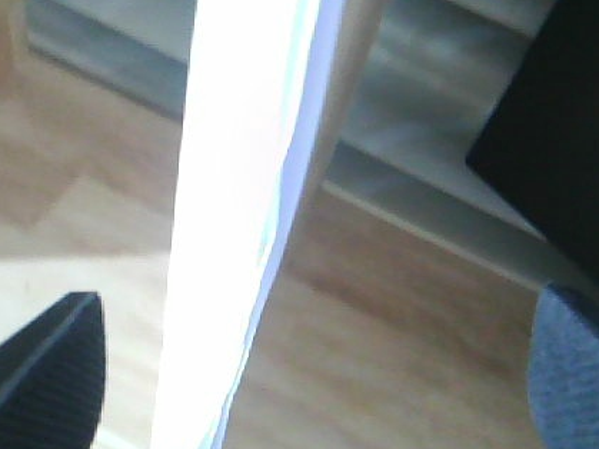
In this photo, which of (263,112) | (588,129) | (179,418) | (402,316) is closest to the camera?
(263,112)

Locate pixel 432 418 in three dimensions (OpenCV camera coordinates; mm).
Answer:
(105, 151, 573)

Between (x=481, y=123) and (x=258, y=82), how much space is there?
53.1 cm

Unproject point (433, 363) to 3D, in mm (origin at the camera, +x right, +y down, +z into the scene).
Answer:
(112, 115, 601)

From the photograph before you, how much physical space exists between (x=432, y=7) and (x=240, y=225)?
451 mm

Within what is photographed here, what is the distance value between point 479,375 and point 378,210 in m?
0.179

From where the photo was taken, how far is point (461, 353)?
0.611 meters

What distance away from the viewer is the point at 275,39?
165mm

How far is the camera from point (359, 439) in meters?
0.553

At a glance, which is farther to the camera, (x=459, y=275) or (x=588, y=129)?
(x=459, y=275)

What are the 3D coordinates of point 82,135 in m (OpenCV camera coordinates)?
(-0.209, -0.087, 0.689)

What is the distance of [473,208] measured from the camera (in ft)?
2.341

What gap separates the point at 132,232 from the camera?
2.087 feet

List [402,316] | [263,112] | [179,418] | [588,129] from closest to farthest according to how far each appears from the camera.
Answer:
1. [263,112]
2. [179,418]
3. [588,129]
4. [402,316]

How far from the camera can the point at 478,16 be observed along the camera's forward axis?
0.602 metres

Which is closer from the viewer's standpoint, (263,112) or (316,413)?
(263,112)

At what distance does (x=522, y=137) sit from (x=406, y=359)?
20.7cm

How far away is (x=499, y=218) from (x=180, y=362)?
17.68 inches

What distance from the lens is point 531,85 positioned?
0.550 meters

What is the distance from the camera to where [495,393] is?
0.595 m

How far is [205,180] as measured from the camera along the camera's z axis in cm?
23.4

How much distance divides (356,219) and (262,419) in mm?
215

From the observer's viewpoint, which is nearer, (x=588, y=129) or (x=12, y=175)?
(x=588, y=129)
